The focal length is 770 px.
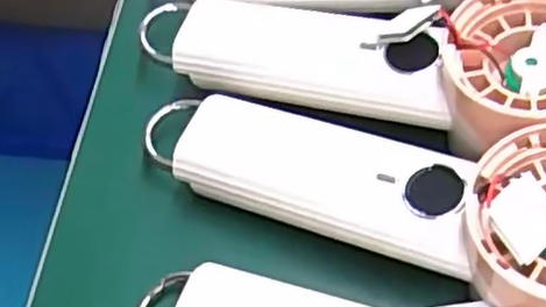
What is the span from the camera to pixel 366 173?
0.905 feet

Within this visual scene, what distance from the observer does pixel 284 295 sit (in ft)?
0.872

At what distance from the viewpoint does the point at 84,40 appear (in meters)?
1.030

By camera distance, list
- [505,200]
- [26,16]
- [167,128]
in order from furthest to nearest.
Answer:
[26,16]
[167,128]
[505,200]

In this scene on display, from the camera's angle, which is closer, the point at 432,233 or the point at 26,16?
the point at 432,233

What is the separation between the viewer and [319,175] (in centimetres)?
28.0

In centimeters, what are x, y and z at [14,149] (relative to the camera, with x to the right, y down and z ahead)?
(-39.8, -0.7, 122.6)

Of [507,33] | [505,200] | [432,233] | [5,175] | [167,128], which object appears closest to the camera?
[505,200]

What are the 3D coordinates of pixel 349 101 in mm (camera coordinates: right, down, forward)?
(30, -21, 305)

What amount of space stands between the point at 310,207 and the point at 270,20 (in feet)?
0.311

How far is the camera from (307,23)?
1.067ft

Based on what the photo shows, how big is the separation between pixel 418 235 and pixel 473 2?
0.092m

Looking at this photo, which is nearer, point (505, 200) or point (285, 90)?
point (505, 200)

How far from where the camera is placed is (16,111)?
1156mm

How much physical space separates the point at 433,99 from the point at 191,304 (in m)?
0.117

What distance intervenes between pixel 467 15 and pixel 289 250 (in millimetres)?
112

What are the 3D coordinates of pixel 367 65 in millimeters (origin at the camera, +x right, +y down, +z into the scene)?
(37, -35, 302)

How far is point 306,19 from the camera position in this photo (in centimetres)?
32.6

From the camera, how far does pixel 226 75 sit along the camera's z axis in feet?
1.053

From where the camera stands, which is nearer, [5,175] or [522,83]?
[522,83]

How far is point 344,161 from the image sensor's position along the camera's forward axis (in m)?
0.282

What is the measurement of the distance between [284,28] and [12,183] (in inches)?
39.67

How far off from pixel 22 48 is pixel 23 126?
0.543 ft
